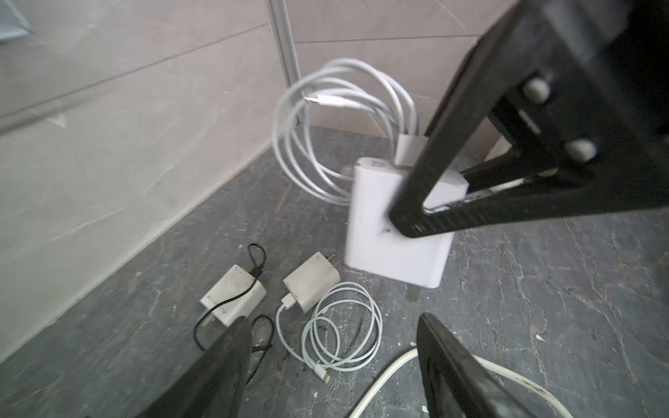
Prompt: i need the depth for the spot at (193, 270)
I need it in m. Round it.
Response: 0.36 metres

Prompt: At what distance from the camera does the spot at (409, 198) appear, in m? Round it.
Response: 0.10 metres

Prompt: Could you estimate how far the spot at (214, 111) is from the camera, in m? Round it.
Response: 0.49 metres

Prompt: In terms of distance from the camera, does the spot at (130, 25) exceed the spot at (506, 163)?
Response: Yes

Prompt: Please determine how far apart the spot at (193, 270) and the spot at (203, 343) are. I need it in m. Round it.
Response: 0.11 metres

Prompt: distance from camera to the spot at (203, 343), in m? Round it.
Response: 0.28 metres

Prompt: Estimate depth: the spot at (519, 262). I need it in m. Round it.
Response: 0.30 metres

